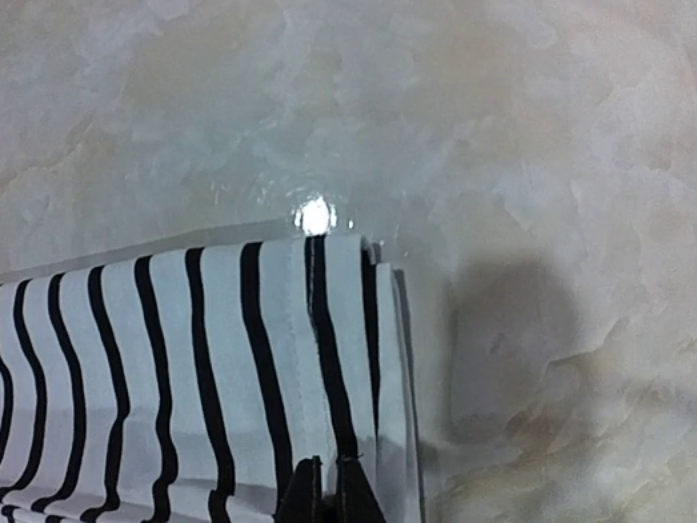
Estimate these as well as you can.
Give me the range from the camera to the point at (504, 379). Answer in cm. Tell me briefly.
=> 12.4 cm.
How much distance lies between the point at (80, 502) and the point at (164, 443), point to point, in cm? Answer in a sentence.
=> The distance is about 5.4 cm.
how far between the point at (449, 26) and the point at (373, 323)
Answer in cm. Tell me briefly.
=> roughly 9.5 cm
